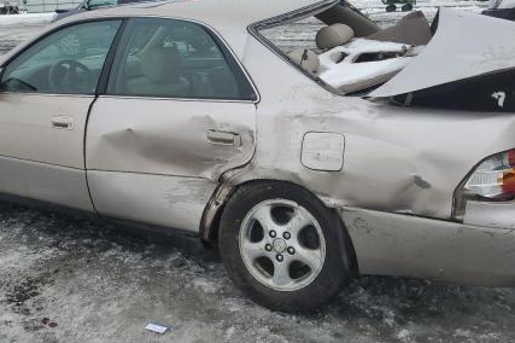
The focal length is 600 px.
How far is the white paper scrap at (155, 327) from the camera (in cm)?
289.1
